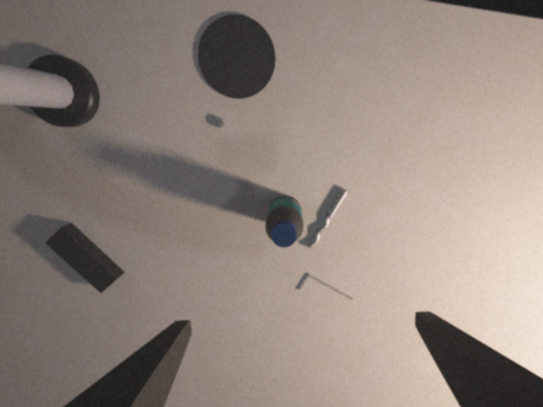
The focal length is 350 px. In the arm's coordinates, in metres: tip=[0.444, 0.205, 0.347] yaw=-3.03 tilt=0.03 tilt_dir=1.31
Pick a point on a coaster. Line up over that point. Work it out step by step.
Coaster: pixel (236, 56)
Going straight down, the gripper lands at: (292, 173)
Error right in the image ~ -0.072 m
Error up in the image ~ 0.156 m
Image right, in the arm's axes = (cos(yaw), sin(yaw)) = (cos(-3.03), sin(-3.03)) = (-0.994, -0.111)
Image up, in the arm's axes = (-sin(yaw), cos(yaw)) = (0.111, -0.994)
Move = error right * image right + error up * image up = -0.072 * (-0.994, -0.111) + 0.156 * (0.111, -0.994) = (0.089, -0.147) m
Goal = tip + move = (0.444, 0.205) + (0.089, -0.147) = (0.533, 0.058) m
Distance to move = sqrt(0.089**2 + (-0.147)**2) = 0.172 m
Lined up already (within 0.02 m)? 0.172 >= 0.02, so no
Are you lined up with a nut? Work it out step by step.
Nut: pixel (215, 120)
Going straight down, the gripper lands at: (292, 173)
Error right in the image ~ -0.105 m
Error up in the image ~ 0.075 m
Image right, in the arm's axes = (cos(yaw), sin(yaw)) = (cos(-3.03), sin(-3.03)) = (-0.994, -0.111)
Image up, in the arm's axes = (-sin(yaw), cos(yaw)) = (0.111, -0.994)
Move = error right * image right + error up * image up = -0.105 * (-0.994, -0.111) + 0.075 * (0.111, -0.994) = (0.113, -0.063) m
Goal = tip + move = (0.444, 0.205) + (0.113, -0.063) = (0.557, 0.142) m
Distance to move = sqrt(0.113**2 + (-0.063)**2) = 0.129 m
Lined up (within 0.02 m)? 0.129 >= 0.02, so no
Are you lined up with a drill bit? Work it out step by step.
Drill bit: pixel (329, 215)
Going straight down, the gripper lands at: (292, 173)
Error right in the image ~ 0.053 m
Error up in the image ~ -0.063 m
Image right, in the arm's axes = (cos(yaw), sin(yaw)) = (cos(-3.03), sin(-3.03)) = (-0.994, -0.111)
Image up, in the arm's axes = (-sin(yaw), cos(yaw)) = (0.111, -0.994)
Move = error right * image right + error up * image up = 0.053 * (-0.994, -0.111) + (-0.063) * (0.111, -0.994) = (-0.060, 0.057) m
Goal = tip + move = (0.444, 0.205) + (-0.060, 0.057) = (0.384, 0.262) m
Distance to move = sqrt((-0.060)**2 + 0.057**2) = 0.083 m
Lined up (within 0.02 m)? 0.083 >= 0.02, so no
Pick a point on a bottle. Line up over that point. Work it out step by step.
Bottle: pixel (284, 221)
Going straight down, the gripper lands at: (292, 173)
Error right in the image ~ -0.013 m
Error up in the image ~ -0.042 m
Image right, in the arm's axes = (cos(yaw), sin(yaw)) = (cos(-3.03), sin(-3.03)) = (-0.994, -0.111)
Image up, in the arm's axes = (-sin(yaw), cos(yaw)) = (0.111, -0.994)
Move = error right * image right + error up * image up = -0.013 * (-0.994, -0.111) + (-0.042) * (0.111, -0.994) = (0.008, 0.043) m
Goal = tip + move = (0.444, 0.205) + (0.008, 0.043) = (0.452, 0.248) m
Distance to move = sqrt(0.008**2 + 0.043**2) = 0.044 m
Lined up already (within 0.02 m)? 0.044 >= 0.02, so no
